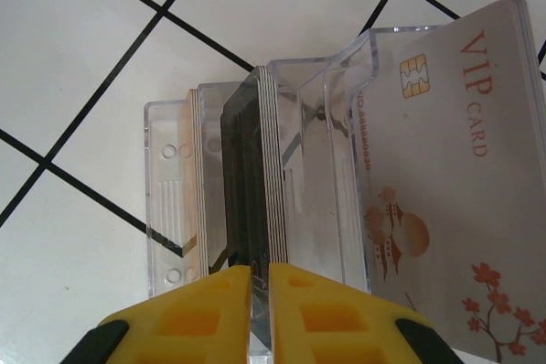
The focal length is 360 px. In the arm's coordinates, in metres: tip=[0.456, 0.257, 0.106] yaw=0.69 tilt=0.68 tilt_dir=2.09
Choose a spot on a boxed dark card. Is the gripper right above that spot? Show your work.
Boxed dark card: at (240, 183)
Going straight down, the gripper lands at: (252, 274)
Error right in the image ~ -0.003 m
Error up in the image ~ 0.030 m
Image right, in the arm's axes = (cos(yaw), sin(yaw)) = (cos(0.69), sin(0.69)) = (0.771, 0.637)
Image up, in the arm's axes = (-sin(yaw), cos(yaw)) = (-0.637, 0.771)
Move = error right * image right + error up * image up = -0.003 * (0.771, 0.637) + 0.030 * (-0.637, 0.771) = (-0.021, 0.021) m
Goal = tip + move = (0.456, 0.257) + (-0.021, 0.021) = (0.435, 0.278) m
Length of the move = sqrt((-0.021)**2 + 0.021**2) = 0.030 m
Lined up (within 0.02 m)? 0.030 >= 0.02, so no
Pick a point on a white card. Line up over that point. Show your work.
White card: at (445, 165)
Going straight down, the gripper lands at: (252, 274)
Error right in the image ~ 0.049 m
Error up in the image ~ 0.030 m
Image right, in the arm's axes = (cos(yaw), sin(yaw)) = (cos(0.69), sin(0.69)) = (0.771, 0.637)
Image up, in the arm's axes = (-sin(yaw), cos(yaw)) = (-0.637, 0.771)
Move = error right * image right + error up * image up = 0.049 * (0.771, 0.637) + 0.030 * (-0.637, 0.771) = (0.019, 0.054) m
Goal = tip + move = (0.456, 0.257) + (0.019, 0.054) = (0.475, 0.311) m
Length of the move = sqrt(0.019**2 + 0.054**2) = 0.057 m
Lined up to begin with (within 0.02 m)? 0.057 >= 0.02, so no
